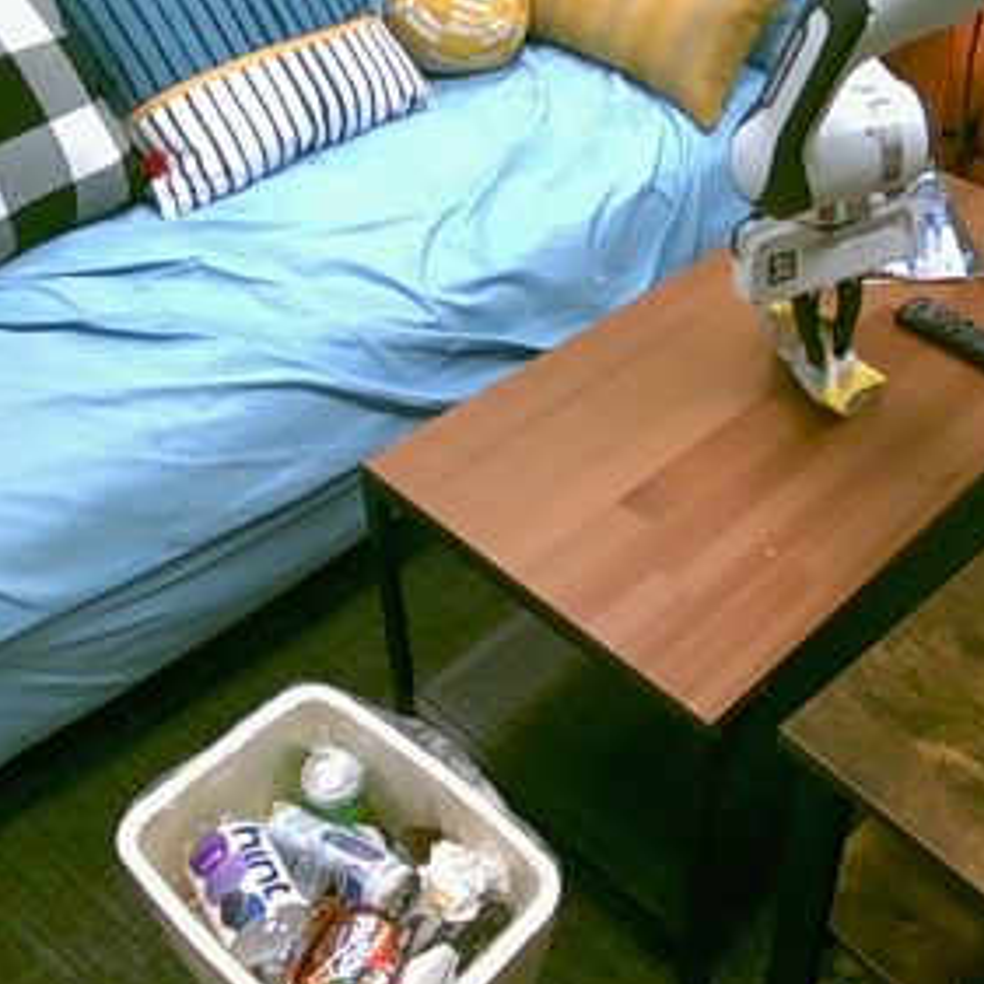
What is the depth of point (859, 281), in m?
1.376
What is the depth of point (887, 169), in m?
1.173
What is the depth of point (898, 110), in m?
1.172
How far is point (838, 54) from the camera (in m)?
1.042
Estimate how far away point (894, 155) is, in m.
1.170
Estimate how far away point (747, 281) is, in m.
1.307
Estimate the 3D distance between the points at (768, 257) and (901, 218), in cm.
15.3
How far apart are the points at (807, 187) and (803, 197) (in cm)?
1.0
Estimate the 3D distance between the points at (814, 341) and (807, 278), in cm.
7.8
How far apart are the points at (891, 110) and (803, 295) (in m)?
0.243
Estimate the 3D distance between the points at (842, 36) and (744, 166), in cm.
17.0
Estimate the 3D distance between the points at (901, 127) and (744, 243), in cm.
20.2
